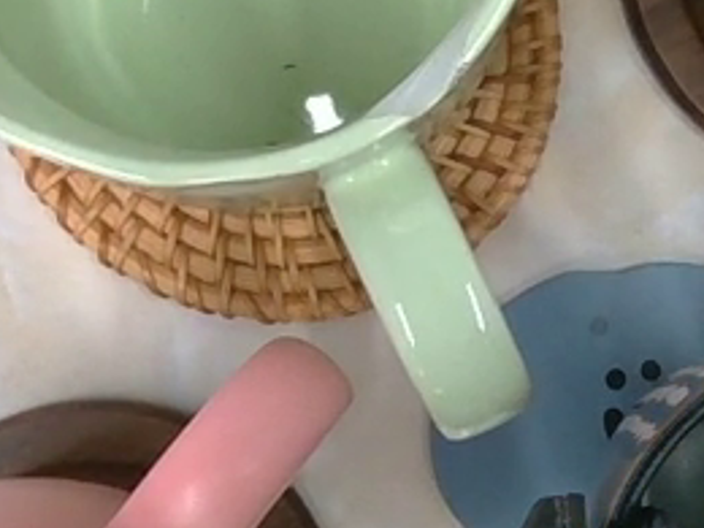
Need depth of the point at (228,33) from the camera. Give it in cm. Roughly 22.5 centimetres.
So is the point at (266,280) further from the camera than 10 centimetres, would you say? yes
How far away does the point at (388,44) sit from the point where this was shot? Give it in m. Its depth is about 0.224 metres.
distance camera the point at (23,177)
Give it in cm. 24.1 centimetres or so.
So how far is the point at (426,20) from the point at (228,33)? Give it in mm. Close to 36 millimetres.
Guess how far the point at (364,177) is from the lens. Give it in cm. Depth: 15.2 centimetres.
